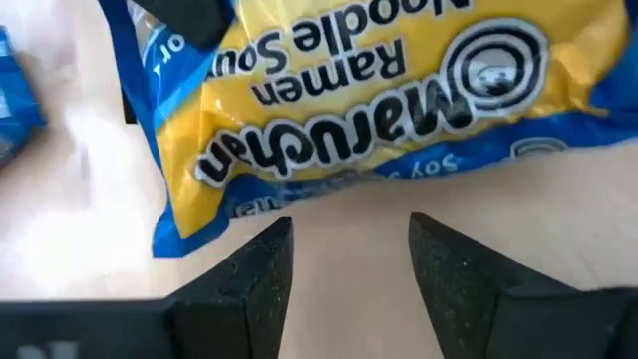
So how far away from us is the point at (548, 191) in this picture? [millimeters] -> 113 mm.
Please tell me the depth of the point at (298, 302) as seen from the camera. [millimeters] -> 132 mm.
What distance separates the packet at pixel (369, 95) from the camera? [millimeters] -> 78 mm.
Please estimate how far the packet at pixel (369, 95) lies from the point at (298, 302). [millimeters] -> 91 mm.
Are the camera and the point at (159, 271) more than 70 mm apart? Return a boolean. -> True
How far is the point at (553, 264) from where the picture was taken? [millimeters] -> 107 mm.
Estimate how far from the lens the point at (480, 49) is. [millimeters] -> 72 mm.
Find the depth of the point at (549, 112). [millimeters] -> 76 mm.
